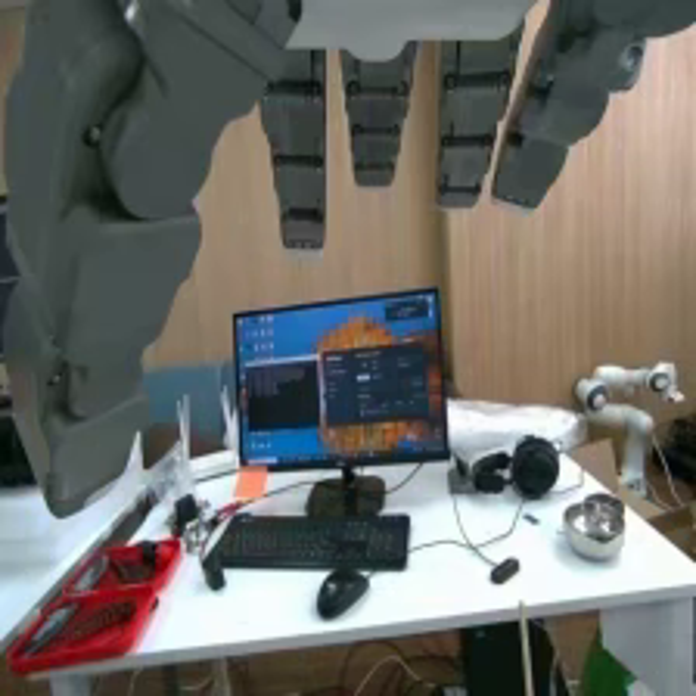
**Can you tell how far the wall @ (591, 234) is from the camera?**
2594 millimetres.

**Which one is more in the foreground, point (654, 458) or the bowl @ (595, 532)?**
The bowl @ (595, 532).

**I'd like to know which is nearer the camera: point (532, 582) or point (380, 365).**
Point (532, 582).

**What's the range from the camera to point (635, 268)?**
2640 millimetres.

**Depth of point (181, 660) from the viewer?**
729 millimetres.

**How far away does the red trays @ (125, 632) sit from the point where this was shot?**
748 millimetres.

